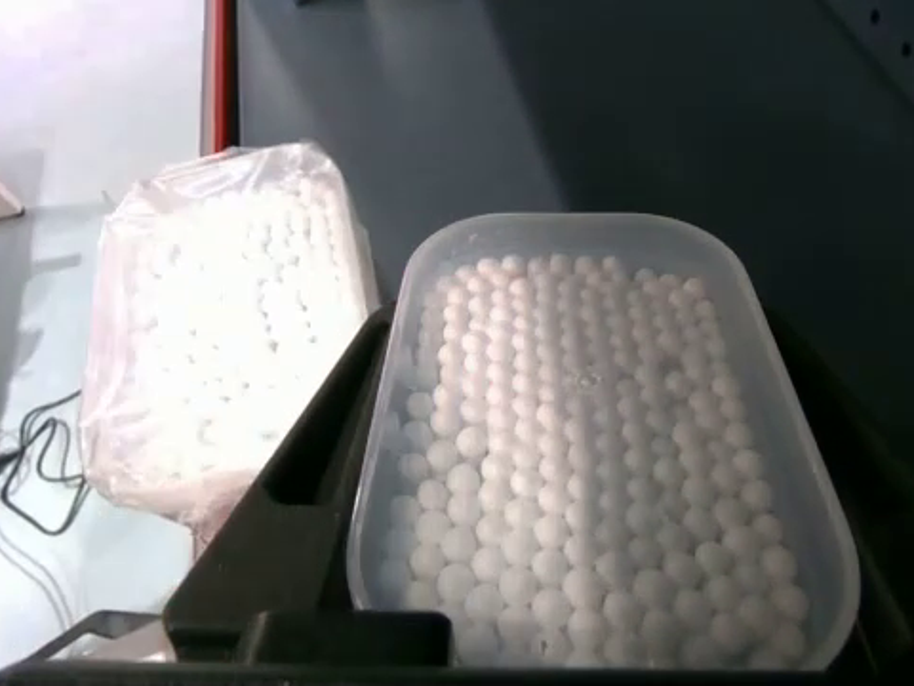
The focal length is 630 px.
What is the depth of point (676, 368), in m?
0.10
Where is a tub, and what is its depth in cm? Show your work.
Location: (200, 353)
Edges: (88, 480), (321, 148)
Size in pixels = sqrt((321 - 88)^2 + (480 - 148)^2) = 406 px
Actual size: about 9.3 cm
Distance from the camera = focal length * actual size / size in pixels = 630 * 9.3 / 406 = 14.4 cm
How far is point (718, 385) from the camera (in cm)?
10.2
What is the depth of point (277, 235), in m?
0.15
